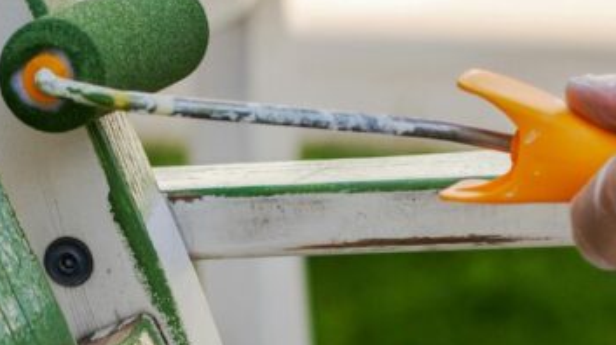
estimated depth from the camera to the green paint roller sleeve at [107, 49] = 1.5 meters
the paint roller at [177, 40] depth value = 1.5 meters
